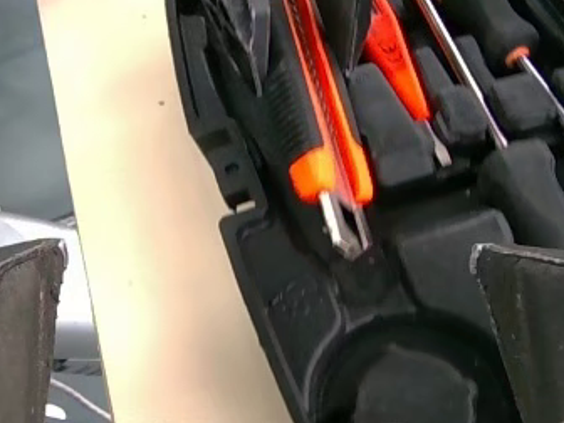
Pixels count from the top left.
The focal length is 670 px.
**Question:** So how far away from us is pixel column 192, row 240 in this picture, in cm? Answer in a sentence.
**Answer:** Measured from the camera, pixel column 192, row 240 is 24.2 cm away.

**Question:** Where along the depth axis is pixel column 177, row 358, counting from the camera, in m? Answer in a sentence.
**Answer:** Pixel column 177, row 358 is at a depth of 0.219 m.

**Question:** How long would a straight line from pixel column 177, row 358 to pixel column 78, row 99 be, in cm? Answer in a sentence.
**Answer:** The Euclidean distance from pixel column 177, row 358 to pixel column 78, row 99 measures 12.9 cm.

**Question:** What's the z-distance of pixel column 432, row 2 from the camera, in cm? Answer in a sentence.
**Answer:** From where the picture was taken, pixel column 432, row 2 is about 27.3 cm away.

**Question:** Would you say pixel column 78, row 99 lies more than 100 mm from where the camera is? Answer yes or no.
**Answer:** Yes.

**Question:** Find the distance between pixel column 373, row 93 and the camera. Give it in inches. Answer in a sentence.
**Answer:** Seen from the camera, pixel column 373, row 93 lies at a depth of 9.3 in.

